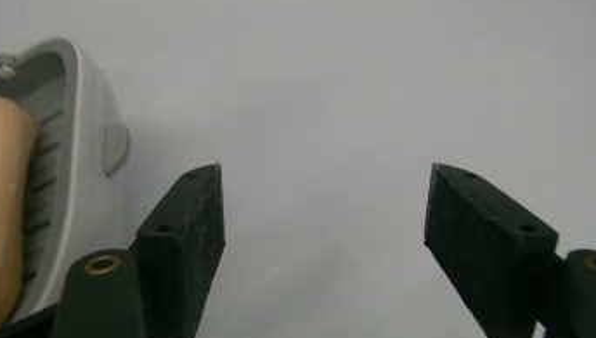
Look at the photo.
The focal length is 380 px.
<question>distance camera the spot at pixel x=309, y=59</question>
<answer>approximately 235 millimetres</answer>
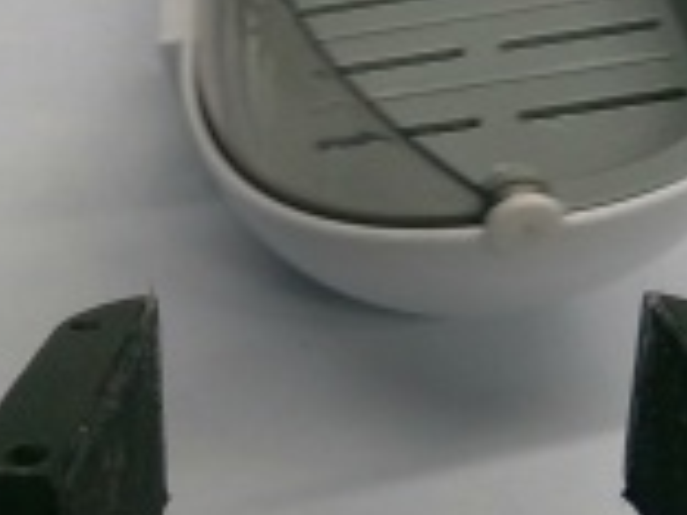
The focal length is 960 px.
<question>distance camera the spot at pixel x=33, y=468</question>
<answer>approximately 67 millimetres</answer>
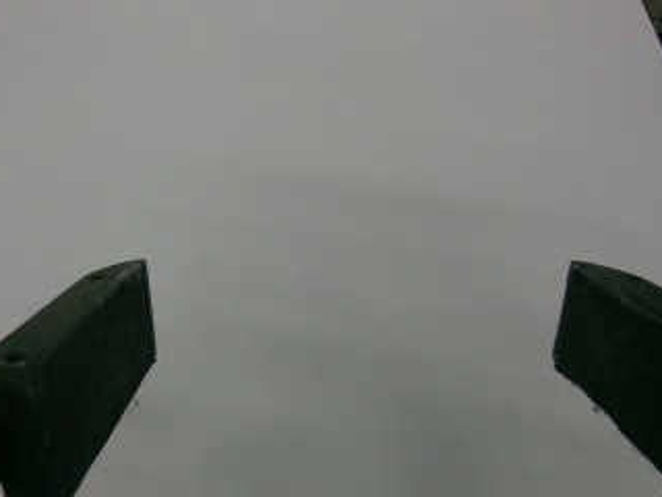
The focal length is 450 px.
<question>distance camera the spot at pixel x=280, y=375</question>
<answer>approximately 130 millimetres</answer>
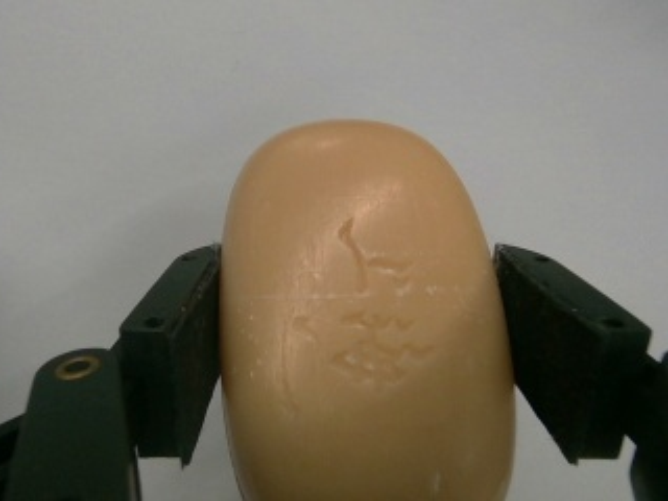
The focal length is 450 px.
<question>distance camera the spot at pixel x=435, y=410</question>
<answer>approximately 78 millimetres</answer>
